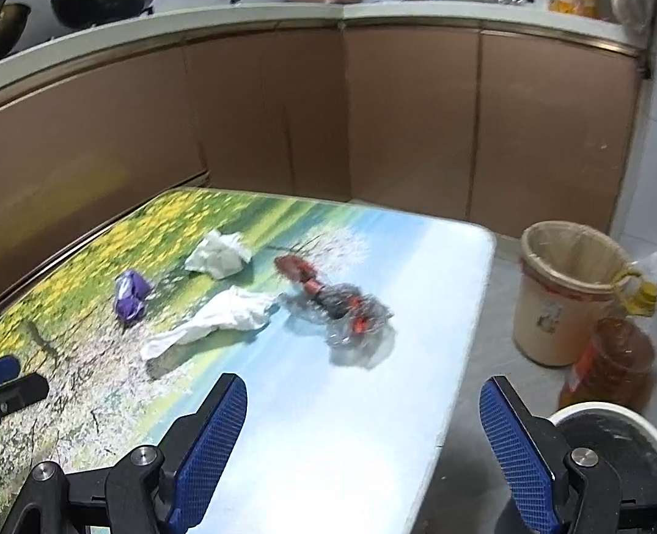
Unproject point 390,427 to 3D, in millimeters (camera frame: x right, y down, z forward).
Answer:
(42, 112, 244)

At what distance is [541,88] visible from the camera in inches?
32.03

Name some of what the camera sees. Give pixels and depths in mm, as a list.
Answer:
- long white tissue [220,320]: 330 mm
- crumpled white tissue [220,256]: 409 mm
- white-rimmed grey bin [612,445]: 403 mm
- liner [569,292]: 638 mm
- amber oil jug [615,360]: 523 mm
- purple wrapper [130,294]: 374 mm

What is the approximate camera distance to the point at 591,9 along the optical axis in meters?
0.875

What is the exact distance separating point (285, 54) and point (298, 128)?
229mm

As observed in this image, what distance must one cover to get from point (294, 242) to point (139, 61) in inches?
20.71

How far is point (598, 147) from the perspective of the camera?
794 millimetres

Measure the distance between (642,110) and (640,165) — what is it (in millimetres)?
153

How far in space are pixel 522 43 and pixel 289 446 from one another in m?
1.049

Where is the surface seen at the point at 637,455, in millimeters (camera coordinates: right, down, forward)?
(449, 277, 362)

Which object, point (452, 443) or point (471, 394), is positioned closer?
point (452, 443)

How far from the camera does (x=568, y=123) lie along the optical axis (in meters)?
0.816

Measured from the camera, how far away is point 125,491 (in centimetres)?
6.0

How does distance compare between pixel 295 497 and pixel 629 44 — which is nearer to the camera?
pixel 295 497

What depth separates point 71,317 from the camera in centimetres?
38.5

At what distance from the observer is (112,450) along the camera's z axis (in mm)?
238

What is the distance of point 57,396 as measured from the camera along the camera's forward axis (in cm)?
28.4

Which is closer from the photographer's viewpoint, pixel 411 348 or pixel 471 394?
pixel 411 348
